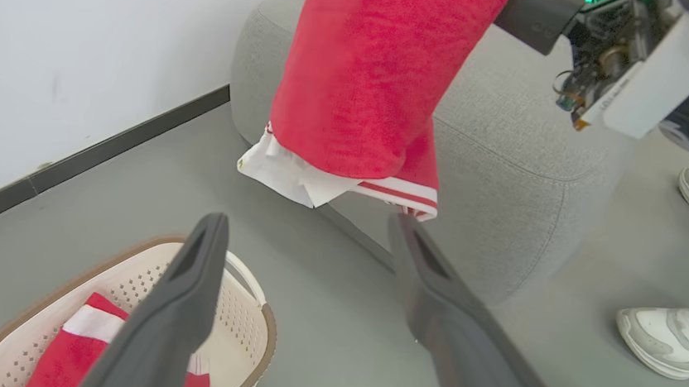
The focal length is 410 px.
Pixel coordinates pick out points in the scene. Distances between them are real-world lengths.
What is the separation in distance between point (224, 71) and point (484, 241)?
687 millimetres

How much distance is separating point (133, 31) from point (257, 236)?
422mm

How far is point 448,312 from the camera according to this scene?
75mm

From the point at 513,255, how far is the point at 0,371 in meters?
0.576

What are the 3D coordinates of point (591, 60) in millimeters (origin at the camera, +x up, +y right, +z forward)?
(58, 107, 179)

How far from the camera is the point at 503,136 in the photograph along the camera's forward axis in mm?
455

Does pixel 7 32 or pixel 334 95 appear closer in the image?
pixel 334 95

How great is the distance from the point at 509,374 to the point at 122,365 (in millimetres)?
60

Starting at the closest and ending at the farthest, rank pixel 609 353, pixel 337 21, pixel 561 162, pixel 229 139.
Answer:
pixel 337 21 < pixel 561 162 < pixel 609 353 < pixel 229 139

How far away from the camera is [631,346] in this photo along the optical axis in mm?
699

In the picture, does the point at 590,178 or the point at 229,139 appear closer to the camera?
the point at 590,178

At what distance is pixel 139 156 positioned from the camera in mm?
814

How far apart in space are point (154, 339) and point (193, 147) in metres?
0.846

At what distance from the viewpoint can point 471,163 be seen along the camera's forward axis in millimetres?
465

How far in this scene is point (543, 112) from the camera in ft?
1.542

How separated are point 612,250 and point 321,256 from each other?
59.6 cm

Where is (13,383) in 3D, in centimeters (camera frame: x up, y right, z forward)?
(-21.2, -36.6, 43.1)

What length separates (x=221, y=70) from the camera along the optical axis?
0.898 metres

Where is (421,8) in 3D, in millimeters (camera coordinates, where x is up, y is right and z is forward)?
(78, 33, 170)

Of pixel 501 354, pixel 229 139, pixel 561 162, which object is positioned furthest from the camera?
pixel 229 139

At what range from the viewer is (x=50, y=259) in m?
0.637

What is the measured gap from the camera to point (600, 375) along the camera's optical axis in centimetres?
68.2
